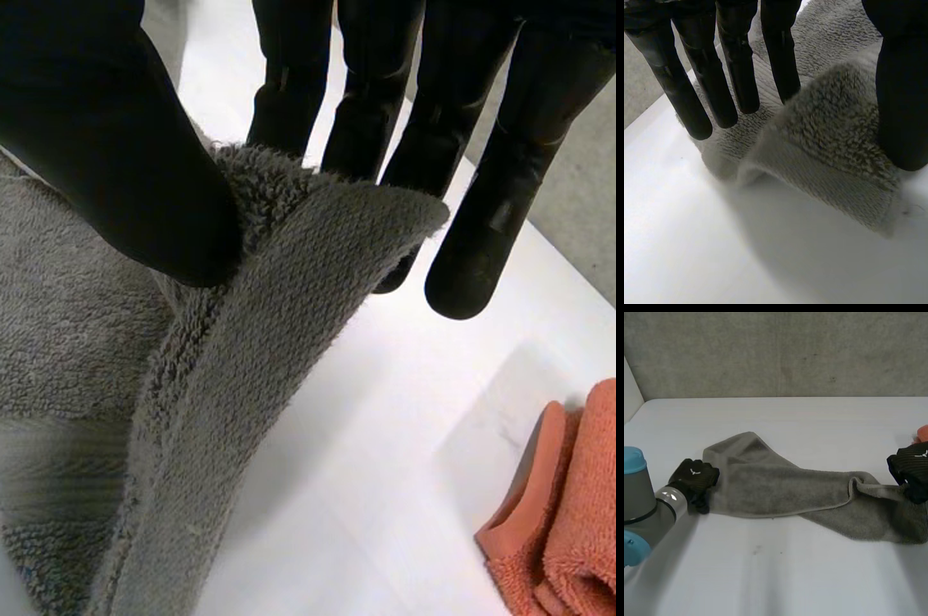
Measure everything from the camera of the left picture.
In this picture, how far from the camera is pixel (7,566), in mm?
Roughly 165 millimeters.

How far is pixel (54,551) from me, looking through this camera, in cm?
Roughly 16.8 centimeters.

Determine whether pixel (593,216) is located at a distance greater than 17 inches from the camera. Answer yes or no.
Yes.

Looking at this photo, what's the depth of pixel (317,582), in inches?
Roughly 8.6 inches.

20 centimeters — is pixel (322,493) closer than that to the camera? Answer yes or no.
No.

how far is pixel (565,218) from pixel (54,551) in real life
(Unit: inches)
Roughly 25.7 inches.

